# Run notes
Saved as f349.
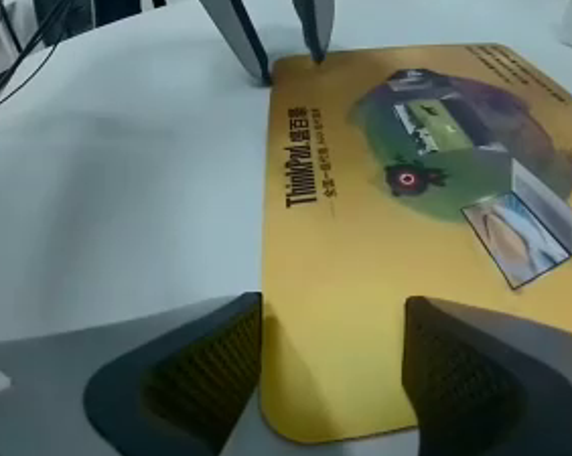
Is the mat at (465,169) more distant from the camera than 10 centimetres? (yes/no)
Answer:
yes
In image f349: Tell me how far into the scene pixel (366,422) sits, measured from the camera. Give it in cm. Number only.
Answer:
9.5
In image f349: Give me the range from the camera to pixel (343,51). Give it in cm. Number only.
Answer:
25.6
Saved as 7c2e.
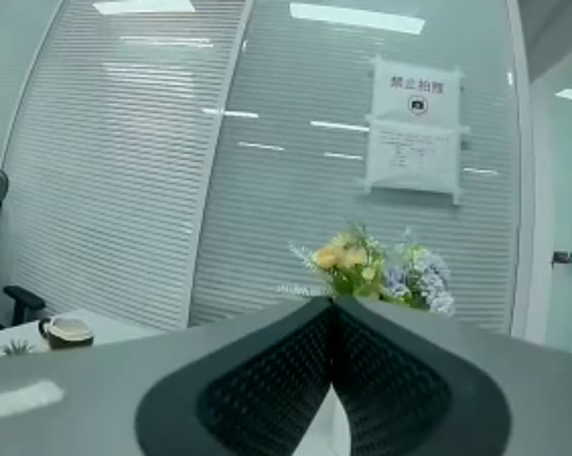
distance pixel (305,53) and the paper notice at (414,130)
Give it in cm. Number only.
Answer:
47.7
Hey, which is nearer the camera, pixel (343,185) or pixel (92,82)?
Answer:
pixel (343,185)
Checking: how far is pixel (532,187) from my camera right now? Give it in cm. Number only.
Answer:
83.3
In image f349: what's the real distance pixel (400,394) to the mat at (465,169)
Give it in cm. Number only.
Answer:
11.8
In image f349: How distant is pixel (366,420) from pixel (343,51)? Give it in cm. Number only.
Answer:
28.3
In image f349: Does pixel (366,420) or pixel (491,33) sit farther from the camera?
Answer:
pixel (491,33)
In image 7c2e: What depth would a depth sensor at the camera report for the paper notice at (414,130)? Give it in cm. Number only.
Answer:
89.7
